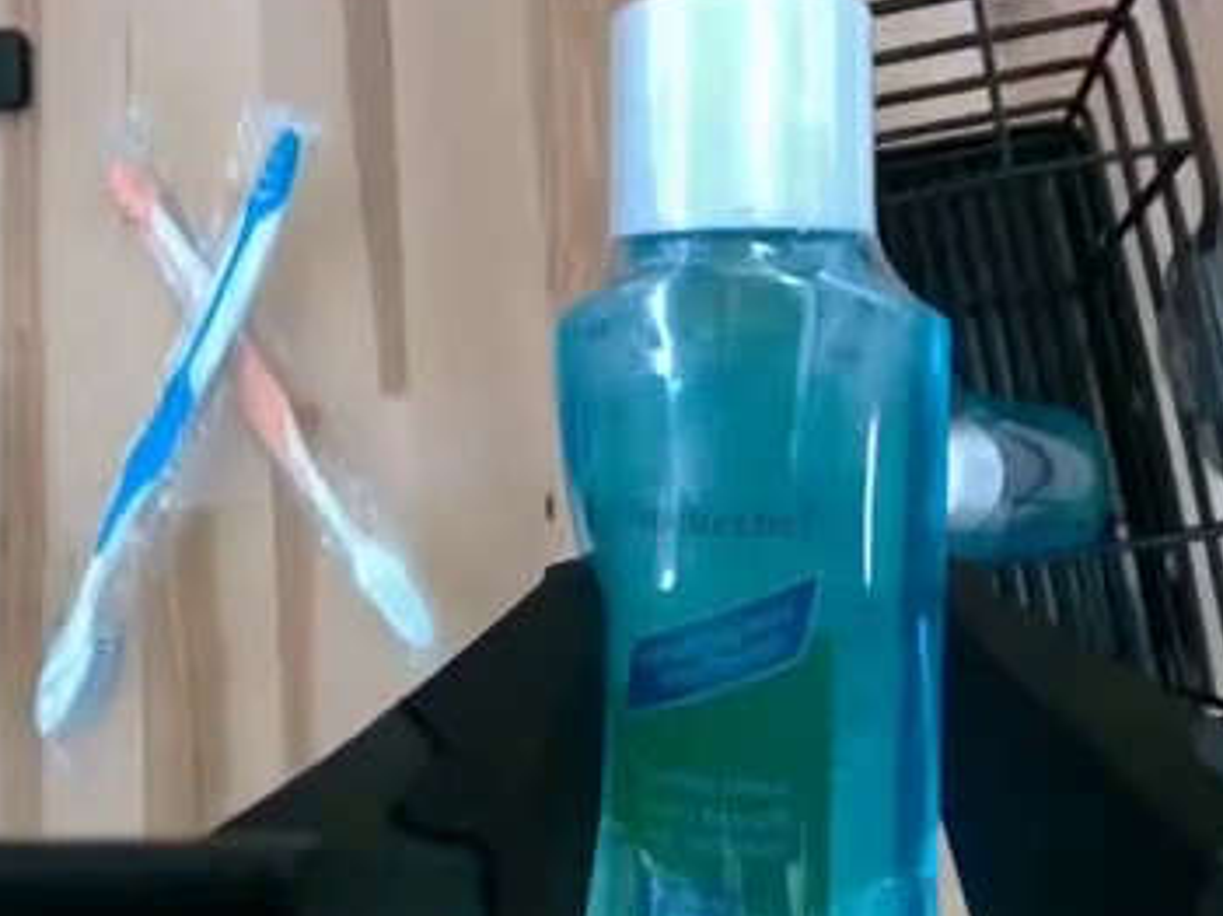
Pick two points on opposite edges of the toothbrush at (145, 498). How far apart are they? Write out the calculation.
Physical size ≈ 18.7 cm
Opposite edges: (49, 740), (293, 130)
Size in pixels = √((293 - 49)² + (740 - 130)²) = 657 px
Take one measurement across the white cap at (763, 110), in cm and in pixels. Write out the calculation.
Physical size ≈ 2.2 cm
Opposite edges: (613, 110), (871, 110)
Size in pixels = 871 - 613 = 258 px
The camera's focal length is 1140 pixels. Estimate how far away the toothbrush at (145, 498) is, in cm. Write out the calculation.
Depth = focal length · physical size / size in pixels = 1140 · 18.7 / 657 = 32.4 cm
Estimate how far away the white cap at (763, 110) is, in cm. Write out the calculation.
Depth = focal length · physical size / size in pixels = 1140 · 2.2 / 258 = 9.7 cm
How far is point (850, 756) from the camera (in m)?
0.09
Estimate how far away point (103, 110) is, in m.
0.36
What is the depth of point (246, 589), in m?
0.33
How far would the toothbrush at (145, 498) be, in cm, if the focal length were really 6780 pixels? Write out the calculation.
Depth = focal length · physical size / size in pixels = 6780 · 18.7 / 657 = 193.0 cm
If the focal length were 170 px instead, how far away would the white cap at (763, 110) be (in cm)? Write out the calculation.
Depth = focal length · physical size / size in pixels = 170 · 2.2 / 258 = 1.4 cm
